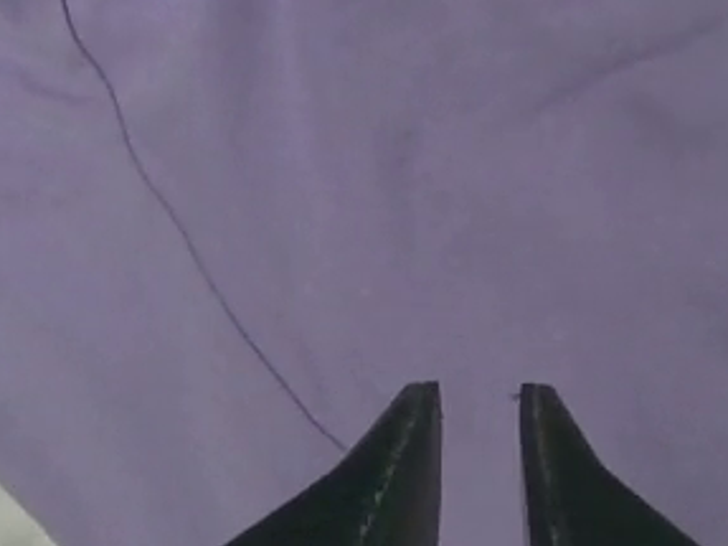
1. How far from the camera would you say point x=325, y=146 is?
0.248 m
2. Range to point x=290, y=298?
0.262 m
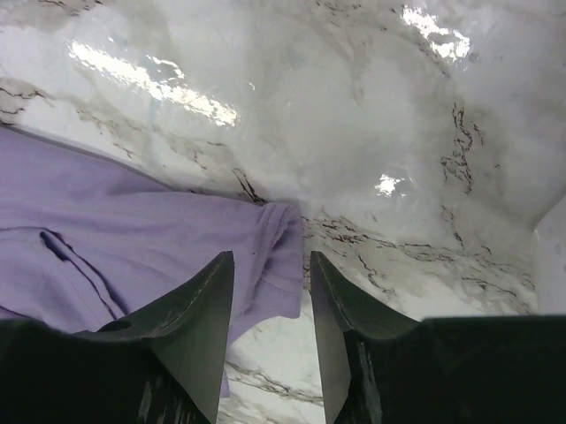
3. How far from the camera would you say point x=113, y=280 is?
0.228 m
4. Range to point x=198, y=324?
0.087 m
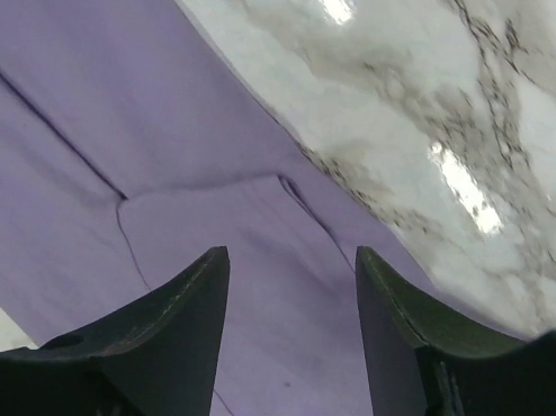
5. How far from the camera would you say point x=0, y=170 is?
0.281 m
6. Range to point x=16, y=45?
0.251 m
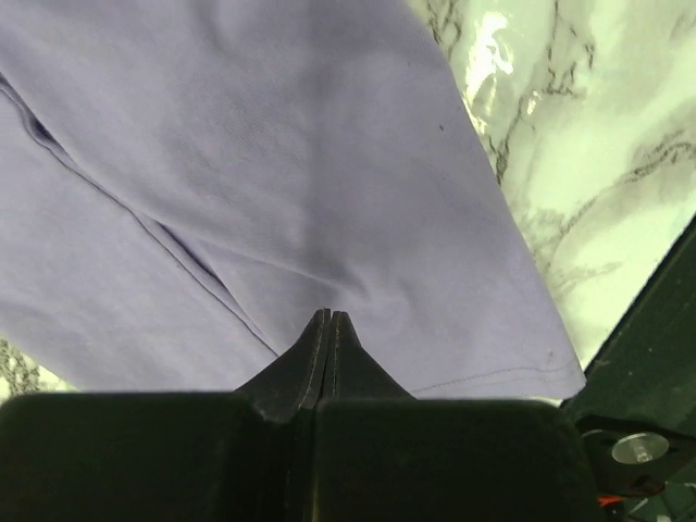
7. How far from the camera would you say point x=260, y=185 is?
0.160 m
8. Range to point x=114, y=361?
0.221 m
